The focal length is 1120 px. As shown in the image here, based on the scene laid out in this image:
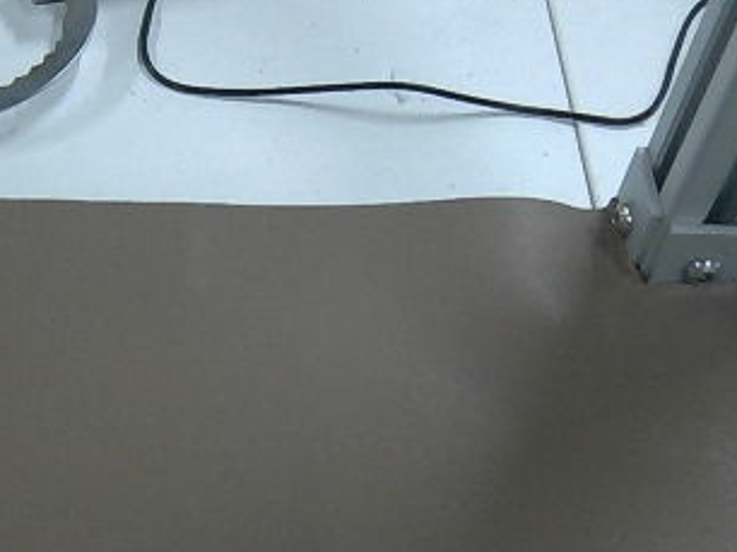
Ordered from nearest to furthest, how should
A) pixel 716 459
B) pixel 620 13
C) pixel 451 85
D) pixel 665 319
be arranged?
1. pixel 716 459
2. pixel 665 319
3. pixel 451 85
4. pixel 620 13

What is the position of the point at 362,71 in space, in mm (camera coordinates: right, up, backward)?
(-3, 94, -527)

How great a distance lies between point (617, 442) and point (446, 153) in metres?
0.232

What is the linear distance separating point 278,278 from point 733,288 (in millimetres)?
130

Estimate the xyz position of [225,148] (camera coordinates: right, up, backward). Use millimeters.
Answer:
(-62, 55, -485)

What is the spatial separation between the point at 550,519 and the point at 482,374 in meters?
0.044

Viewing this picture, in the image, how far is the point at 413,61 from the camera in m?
0.534

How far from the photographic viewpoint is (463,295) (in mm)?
315

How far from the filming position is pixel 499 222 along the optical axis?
0.335 metres

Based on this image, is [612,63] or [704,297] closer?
[704,297]

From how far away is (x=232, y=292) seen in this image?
308 millimetres

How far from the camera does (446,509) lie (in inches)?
10.70

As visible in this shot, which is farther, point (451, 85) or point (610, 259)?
point (451, 85)

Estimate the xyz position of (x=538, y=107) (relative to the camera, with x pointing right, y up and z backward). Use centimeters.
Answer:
(7.6, 7.5, -52.1)

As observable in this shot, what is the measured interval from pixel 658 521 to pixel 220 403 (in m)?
0.113

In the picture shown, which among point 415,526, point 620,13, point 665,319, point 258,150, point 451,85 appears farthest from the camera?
point 620,13

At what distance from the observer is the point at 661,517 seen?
0.908 ft

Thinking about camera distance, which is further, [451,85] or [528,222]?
[451,85]

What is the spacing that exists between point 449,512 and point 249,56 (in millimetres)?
308

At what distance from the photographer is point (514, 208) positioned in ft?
1.111

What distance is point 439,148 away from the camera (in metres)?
0.500

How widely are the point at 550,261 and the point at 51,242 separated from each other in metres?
0.142

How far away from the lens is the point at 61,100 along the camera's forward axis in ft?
1.617
